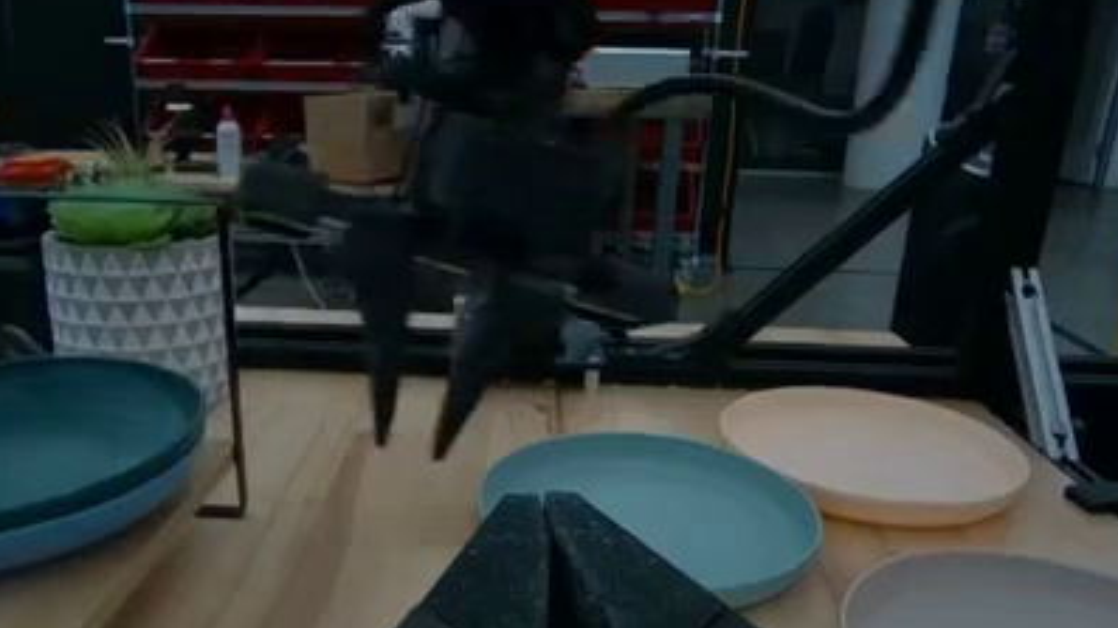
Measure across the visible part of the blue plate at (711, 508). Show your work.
Physical size: about 18.6 cm
Edges: (519, 451), (813, 558)
Size in the image = sqrt((813 - 519)^2 + (558 - 451)^2) = 313 px
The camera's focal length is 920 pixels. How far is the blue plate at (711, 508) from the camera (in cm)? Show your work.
Depth = focal length * physical size / size in the image = 920 * 18.6 / 313 = 54.7 cm
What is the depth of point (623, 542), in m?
0.091
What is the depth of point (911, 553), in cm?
47.3
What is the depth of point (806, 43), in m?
4.546
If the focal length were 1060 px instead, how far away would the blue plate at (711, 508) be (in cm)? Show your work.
Depth = focal length * physical size / size in the image = 1060 * 18.6 / 313 = 63.0 cm
